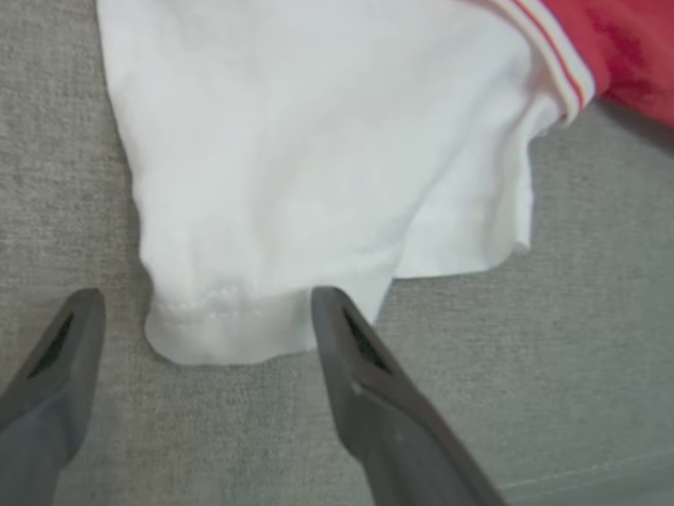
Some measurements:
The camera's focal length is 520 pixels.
Q: In terms of distance from the camera, does the point at (x=560, y=400) exceed the point at (x=160, y=366)? (yes/no)
A: yes
Q: I'm trying to figure out if the white sleeve located at (x=284, y=123) or the point at (x=50, y=385) is closer to the camera. Which?
A: the point at (x=50, y=385)
Q: Is the point at (x=585, y=483) nearer to the point the photo was taken from than the point at (x=439, y=2)? (yes/no)
A: no
Q: The point at (x=438, y=93) is less than 10 inches from camera, true? (yes/no)
A: yes
Q: Say the depth of the point at (x=240, y=119).
A: roughly 4.4 inches
Q: Kindly provide the distance between the point at (x=160, y=366) and the white sleeve located at (x=284, y=123).
A: roughly 2.4 inches
Q: In three-dimensional space, how far apart are the point at (x=439, y=2) and the point at (x=438, y=93)?
A: roughly 1.0 inches
